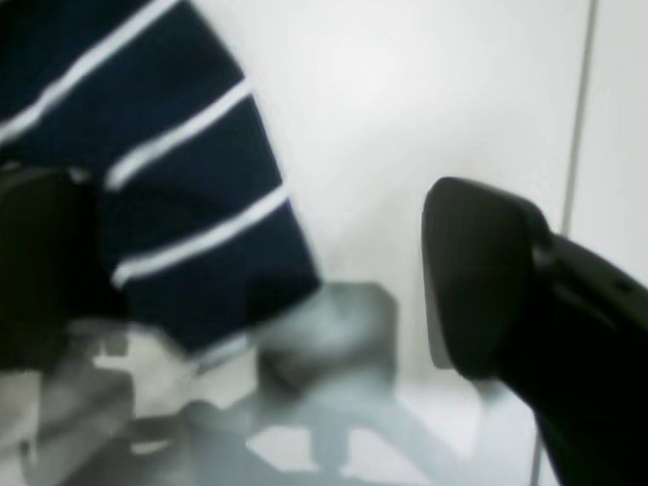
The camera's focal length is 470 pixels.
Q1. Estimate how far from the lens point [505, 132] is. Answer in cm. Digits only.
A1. 12.2

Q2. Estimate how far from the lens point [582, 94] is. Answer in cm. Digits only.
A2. 12.1

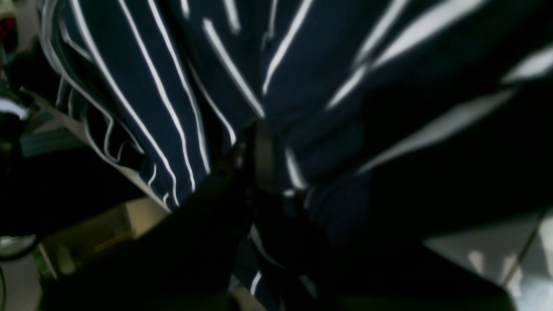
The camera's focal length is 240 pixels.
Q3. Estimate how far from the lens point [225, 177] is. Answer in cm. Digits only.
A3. 8.1

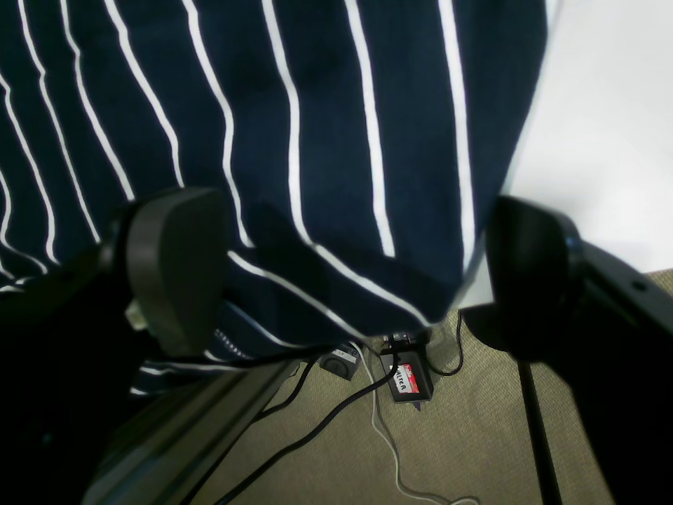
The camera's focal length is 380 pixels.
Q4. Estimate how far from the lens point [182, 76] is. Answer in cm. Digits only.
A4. 14.6

